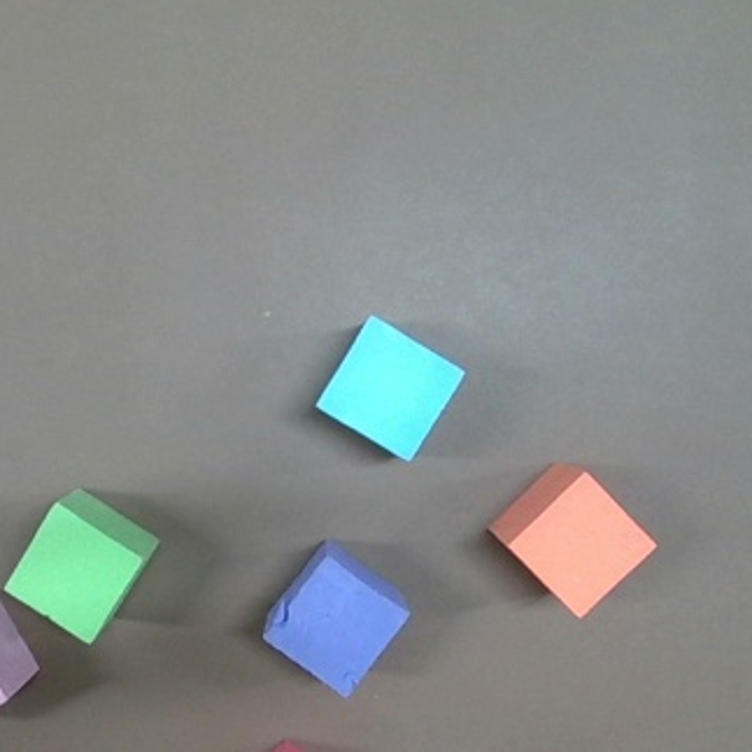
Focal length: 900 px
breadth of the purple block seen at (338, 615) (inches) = 2.5
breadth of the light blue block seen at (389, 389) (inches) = 2.3
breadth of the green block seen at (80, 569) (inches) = 2.4
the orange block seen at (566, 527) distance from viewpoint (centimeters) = 49.7
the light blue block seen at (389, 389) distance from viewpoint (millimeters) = 490
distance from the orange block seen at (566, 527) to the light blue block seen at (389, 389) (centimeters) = 12.4
